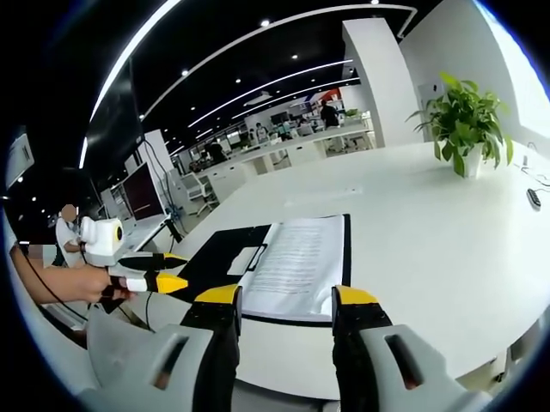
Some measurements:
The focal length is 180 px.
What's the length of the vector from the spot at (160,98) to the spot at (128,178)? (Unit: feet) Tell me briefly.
Best guess: 10.5 feet.

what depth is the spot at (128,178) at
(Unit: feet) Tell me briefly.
Close to 2.0 feet.

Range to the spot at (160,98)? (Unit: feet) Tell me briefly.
Approximately 8.0 feet.

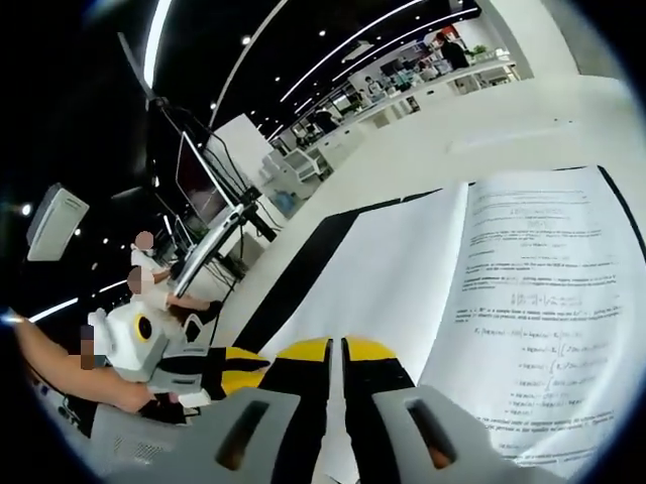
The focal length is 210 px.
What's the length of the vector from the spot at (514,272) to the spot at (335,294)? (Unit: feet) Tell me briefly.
Best guess: 0.6 feet.

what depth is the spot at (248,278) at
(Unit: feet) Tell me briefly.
Close to 1.6 feet.

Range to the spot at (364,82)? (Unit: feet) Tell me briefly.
Approximately 14.4 feet.

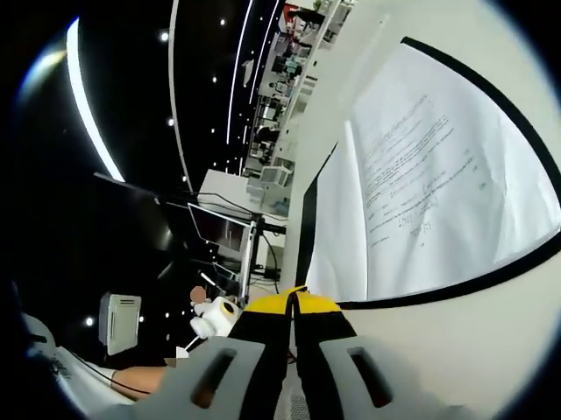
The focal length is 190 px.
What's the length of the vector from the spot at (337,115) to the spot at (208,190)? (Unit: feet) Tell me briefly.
Best guess: 15.2 feet.

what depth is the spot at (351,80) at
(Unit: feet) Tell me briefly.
Close to 1.1 feet.

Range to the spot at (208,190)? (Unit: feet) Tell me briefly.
Approximately 14.6 feet.

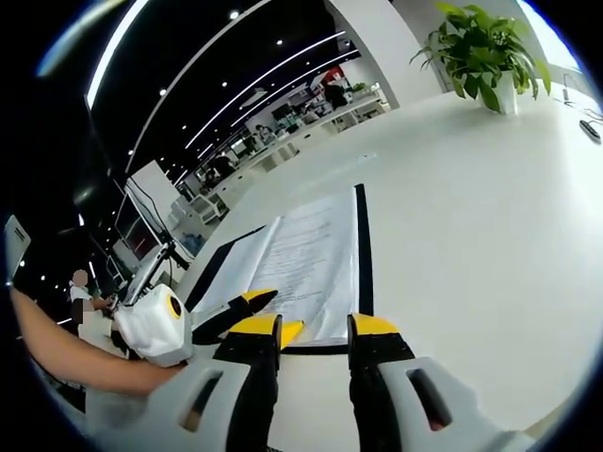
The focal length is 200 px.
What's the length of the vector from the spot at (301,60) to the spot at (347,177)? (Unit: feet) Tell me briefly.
Best guess: 21.5 feet.

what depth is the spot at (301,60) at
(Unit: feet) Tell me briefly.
Close to 14.8 feet.

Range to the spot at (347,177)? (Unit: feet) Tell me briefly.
Approximately 1.5 feet.

